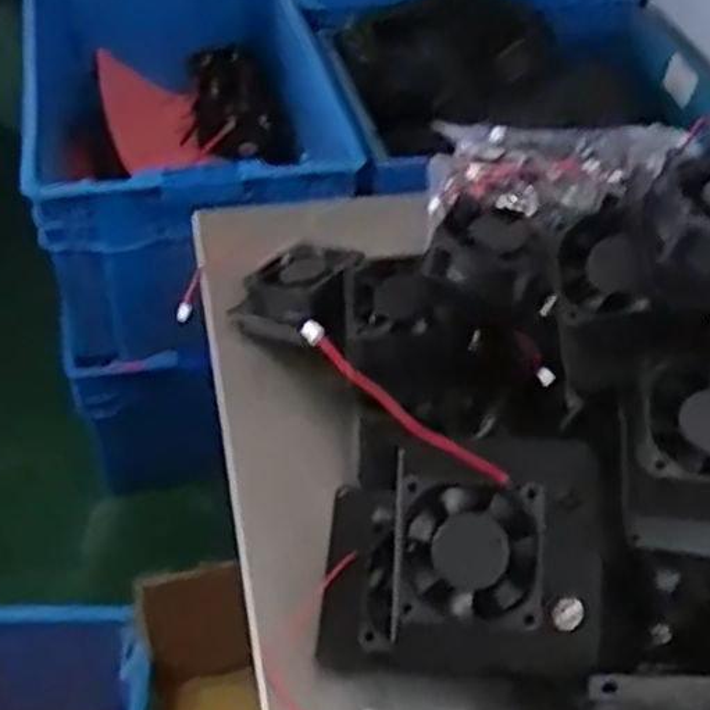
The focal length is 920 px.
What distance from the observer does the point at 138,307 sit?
1.193 m

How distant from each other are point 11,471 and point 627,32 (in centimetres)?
113.0

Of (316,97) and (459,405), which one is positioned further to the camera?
(316,97)

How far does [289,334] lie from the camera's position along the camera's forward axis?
1.951 feet

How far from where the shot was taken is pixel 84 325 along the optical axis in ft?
3.958

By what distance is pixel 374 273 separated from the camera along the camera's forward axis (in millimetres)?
537

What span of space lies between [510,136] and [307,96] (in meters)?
0.760

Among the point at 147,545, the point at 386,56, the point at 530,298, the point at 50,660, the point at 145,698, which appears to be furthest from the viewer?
the point at 147,545

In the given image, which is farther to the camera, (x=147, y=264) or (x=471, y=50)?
(x=471, y=50)

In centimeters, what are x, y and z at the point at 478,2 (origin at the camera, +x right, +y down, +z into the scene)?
(17.9, -51.2, 132.3)

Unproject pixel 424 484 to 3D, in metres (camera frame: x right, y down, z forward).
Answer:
(0.030, 0.056, 0.403)

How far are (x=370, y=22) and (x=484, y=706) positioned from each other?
1.076 m

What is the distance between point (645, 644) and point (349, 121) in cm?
96.0

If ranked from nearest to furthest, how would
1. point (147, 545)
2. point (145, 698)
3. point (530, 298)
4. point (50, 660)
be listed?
point (530, 298) → point (145, 698) → point (50, 660) → point (147, 545)

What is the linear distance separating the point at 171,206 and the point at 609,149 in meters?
0.603

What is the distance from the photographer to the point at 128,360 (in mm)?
1259

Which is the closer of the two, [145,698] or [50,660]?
[145,698]

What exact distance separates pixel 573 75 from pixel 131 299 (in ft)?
2.333

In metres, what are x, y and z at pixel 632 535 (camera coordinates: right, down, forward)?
(0.117, 0.076, 0.396)

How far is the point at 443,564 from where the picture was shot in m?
0.396

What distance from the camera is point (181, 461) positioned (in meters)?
1.448

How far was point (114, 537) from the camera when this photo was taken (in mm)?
1455

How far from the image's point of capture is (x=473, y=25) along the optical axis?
1.309 metres
